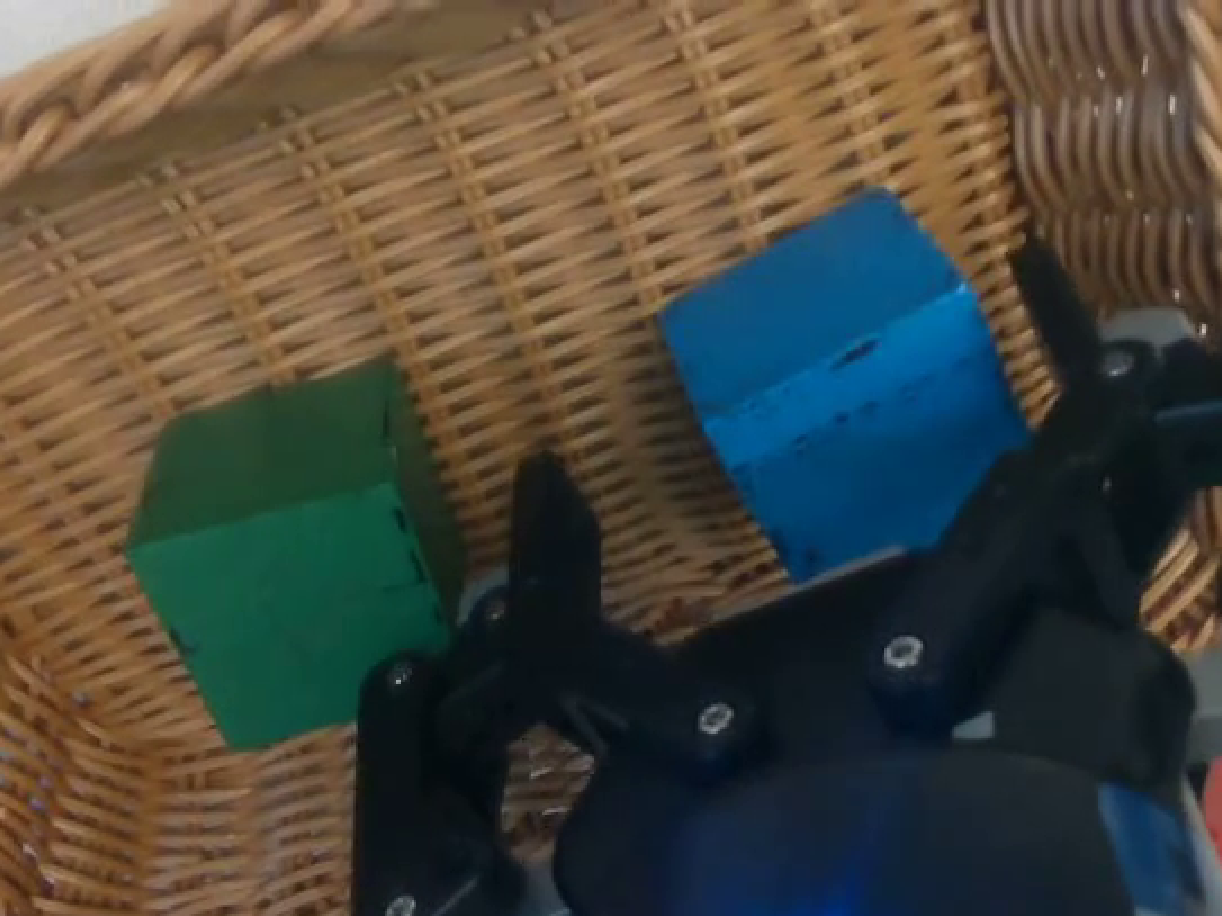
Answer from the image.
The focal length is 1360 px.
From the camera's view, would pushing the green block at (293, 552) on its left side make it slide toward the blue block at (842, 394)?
yes
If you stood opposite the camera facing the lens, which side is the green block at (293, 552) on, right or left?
right
